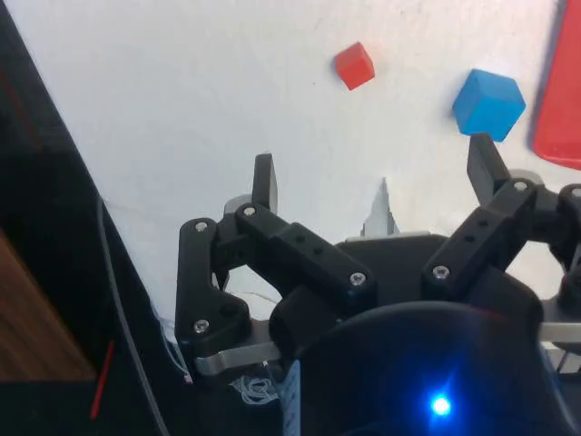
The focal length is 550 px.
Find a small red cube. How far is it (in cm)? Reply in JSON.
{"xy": [355, 65], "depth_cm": 54.9}
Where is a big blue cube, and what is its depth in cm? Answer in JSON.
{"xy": [489, 104], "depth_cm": 55.0}
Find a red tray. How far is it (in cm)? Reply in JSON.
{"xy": [561, 100], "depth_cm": 60.2}
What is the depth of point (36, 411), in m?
1.17
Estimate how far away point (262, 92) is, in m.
0.61
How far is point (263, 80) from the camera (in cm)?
59.8
